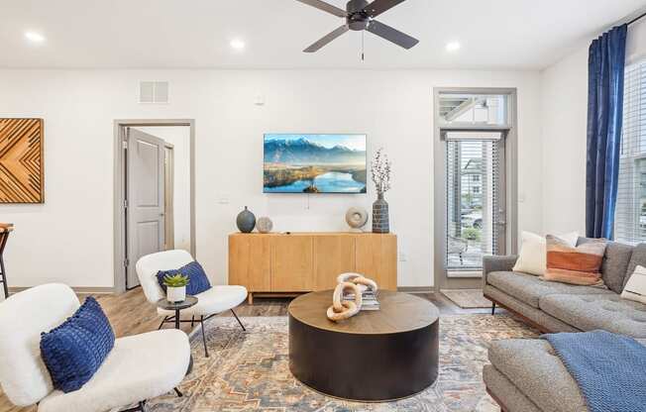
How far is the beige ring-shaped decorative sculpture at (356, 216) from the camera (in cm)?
416.8
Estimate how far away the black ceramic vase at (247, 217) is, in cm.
405.5
